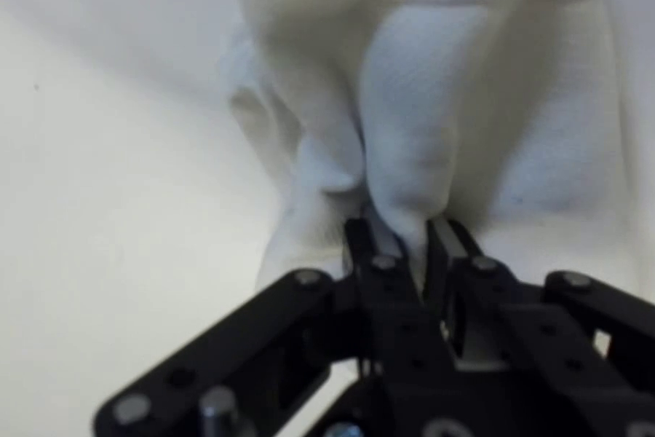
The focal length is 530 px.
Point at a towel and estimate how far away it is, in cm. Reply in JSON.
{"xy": [419, 60], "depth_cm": 14.6}
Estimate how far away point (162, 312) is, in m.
0.224
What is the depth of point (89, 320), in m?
0.231
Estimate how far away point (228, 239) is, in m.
0.204
